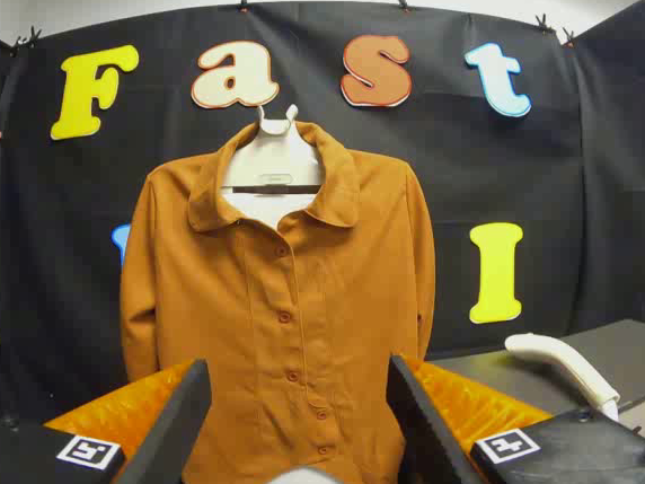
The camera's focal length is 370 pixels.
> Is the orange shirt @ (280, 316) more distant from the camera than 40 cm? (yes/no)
Yes
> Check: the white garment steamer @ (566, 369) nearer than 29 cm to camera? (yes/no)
No
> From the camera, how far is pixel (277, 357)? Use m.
0.472 m
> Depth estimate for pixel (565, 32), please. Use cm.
96.2 cm
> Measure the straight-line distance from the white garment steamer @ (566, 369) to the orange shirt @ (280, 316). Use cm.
43.1 cm
